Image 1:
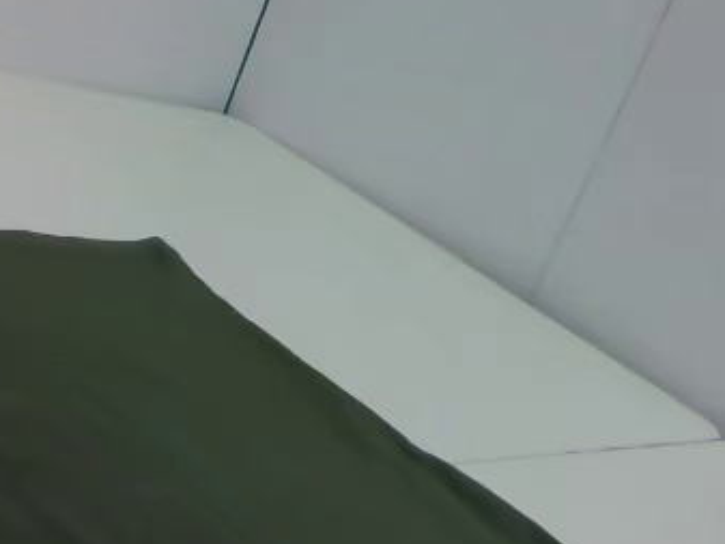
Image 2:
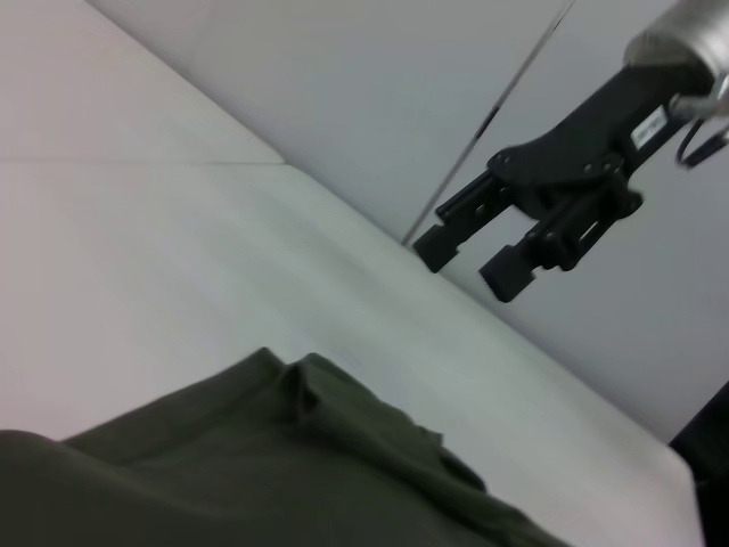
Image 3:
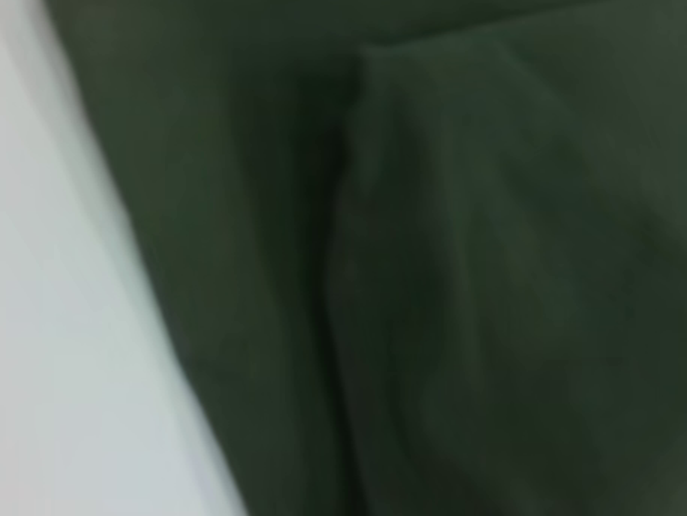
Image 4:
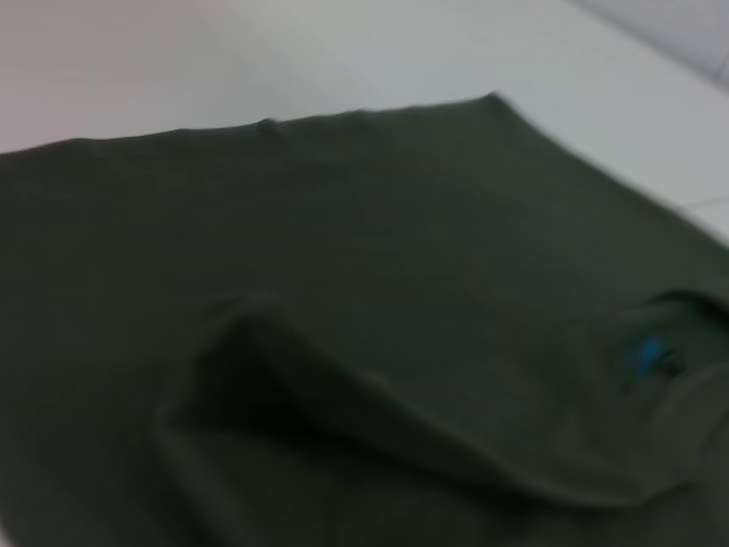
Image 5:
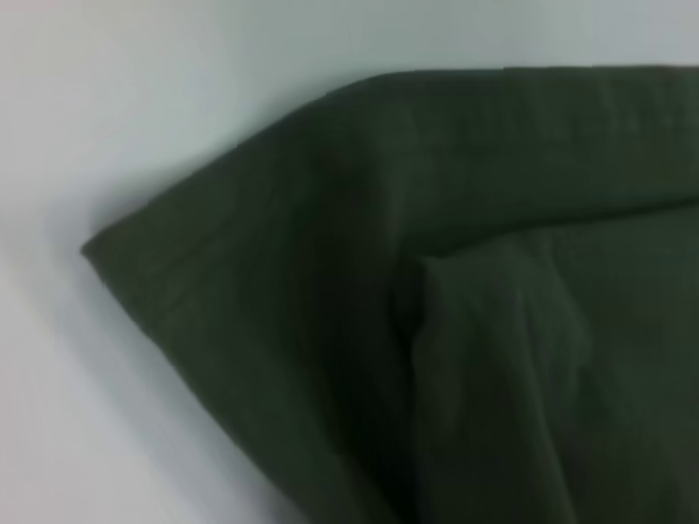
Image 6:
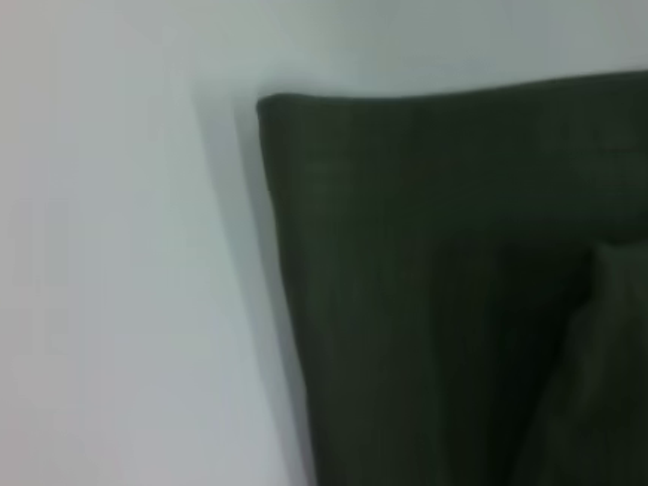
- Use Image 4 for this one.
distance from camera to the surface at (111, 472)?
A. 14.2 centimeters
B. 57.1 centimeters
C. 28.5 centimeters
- C
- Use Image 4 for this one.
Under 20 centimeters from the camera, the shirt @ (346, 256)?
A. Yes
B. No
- B
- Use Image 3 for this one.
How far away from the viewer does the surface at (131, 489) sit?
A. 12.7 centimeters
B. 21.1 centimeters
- B
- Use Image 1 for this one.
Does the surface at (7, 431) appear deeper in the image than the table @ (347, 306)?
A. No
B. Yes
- A
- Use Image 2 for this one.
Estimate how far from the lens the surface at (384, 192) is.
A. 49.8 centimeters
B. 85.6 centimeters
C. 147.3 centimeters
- B
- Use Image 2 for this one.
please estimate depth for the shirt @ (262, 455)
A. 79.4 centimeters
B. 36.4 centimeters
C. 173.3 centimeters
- B
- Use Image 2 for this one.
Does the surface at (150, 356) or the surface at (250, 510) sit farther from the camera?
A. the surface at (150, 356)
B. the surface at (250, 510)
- A
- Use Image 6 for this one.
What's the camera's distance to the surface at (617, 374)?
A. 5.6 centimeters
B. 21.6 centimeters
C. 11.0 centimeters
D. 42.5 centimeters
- B
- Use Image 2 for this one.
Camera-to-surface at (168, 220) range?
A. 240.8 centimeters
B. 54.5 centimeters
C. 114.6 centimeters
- B
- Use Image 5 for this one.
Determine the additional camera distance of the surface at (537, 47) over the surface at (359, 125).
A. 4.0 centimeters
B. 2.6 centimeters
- A
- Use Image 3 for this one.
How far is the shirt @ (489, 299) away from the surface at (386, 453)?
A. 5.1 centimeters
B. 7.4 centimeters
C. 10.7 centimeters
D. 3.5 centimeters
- A
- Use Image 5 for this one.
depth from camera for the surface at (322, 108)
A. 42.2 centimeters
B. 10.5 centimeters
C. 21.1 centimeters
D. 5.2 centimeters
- C
